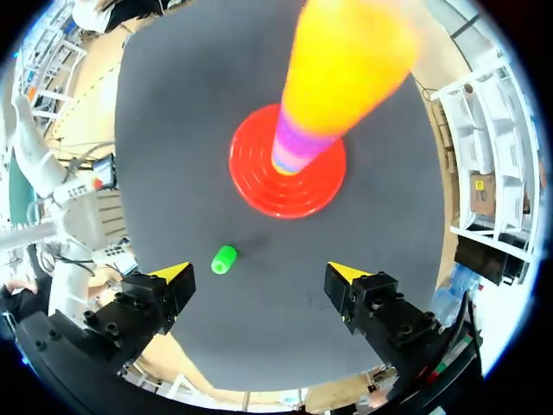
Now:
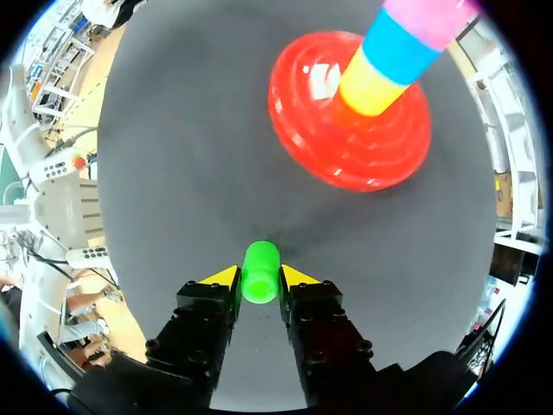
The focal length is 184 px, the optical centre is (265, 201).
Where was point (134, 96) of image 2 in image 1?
[139, 142]
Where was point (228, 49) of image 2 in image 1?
[204, 112]
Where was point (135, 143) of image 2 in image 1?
[146, 180]
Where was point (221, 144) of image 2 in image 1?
[203, 188]
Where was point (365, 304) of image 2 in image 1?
[297, 287]
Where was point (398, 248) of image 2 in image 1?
[319, 253]
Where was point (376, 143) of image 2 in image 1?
[293, 191]
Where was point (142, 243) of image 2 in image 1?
[156, 245]
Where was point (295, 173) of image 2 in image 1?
[245, 207]
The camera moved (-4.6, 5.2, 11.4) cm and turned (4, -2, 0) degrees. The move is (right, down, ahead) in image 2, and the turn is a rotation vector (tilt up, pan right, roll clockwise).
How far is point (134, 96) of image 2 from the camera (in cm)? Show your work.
Same point in image 1: (139, 142)
Lens distortion: too large to triangulate
Estimated depth ≈ 17.0 cm
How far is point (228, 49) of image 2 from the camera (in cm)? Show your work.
Same point in image 1: (204, 112)
Lens distortion: too large to triangulate
Estimated depth ≈ 15.5 cm
